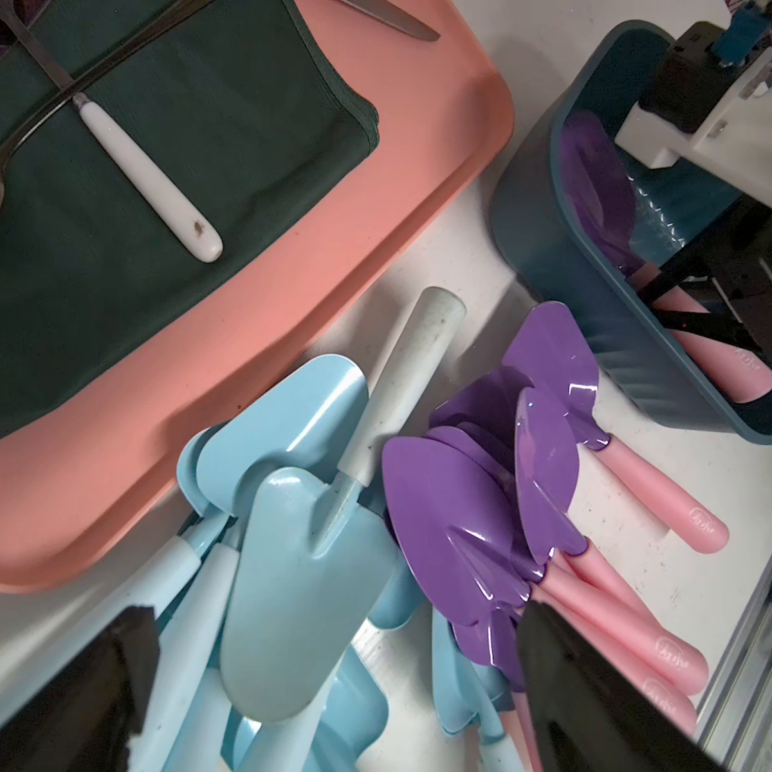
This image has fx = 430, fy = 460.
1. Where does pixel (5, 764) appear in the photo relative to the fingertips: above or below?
In the photo, pixel (5, 764) is below the fingertips.
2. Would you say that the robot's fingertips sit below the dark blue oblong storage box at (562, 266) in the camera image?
Yes.
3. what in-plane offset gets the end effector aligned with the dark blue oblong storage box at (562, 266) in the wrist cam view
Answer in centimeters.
Needs 13 centimetres to the right and 3 centimetres up to point at the dark blue oblong storage box at (562, 266).
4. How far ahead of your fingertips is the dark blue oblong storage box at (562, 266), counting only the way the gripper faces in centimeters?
Approx. 19 centimetres.
